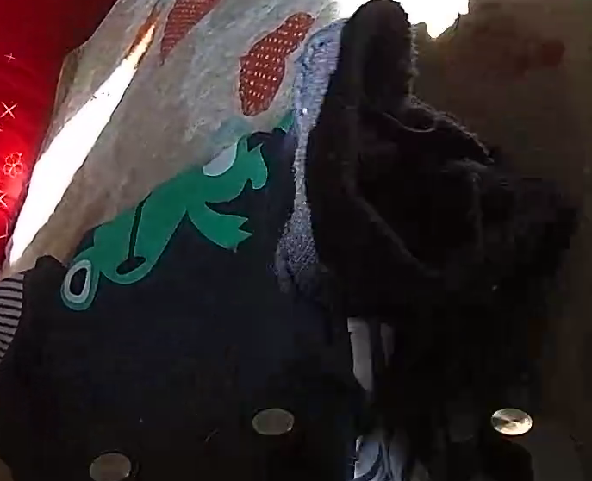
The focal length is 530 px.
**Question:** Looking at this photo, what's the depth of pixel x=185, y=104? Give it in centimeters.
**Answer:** Approximately 33.5 centimeters

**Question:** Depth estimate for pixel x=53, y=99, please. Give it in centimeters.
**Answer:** Approximately 73.8 centimeters

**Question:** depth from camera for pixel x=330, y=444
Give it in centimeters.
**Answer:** Approximately 8.3 centimeters

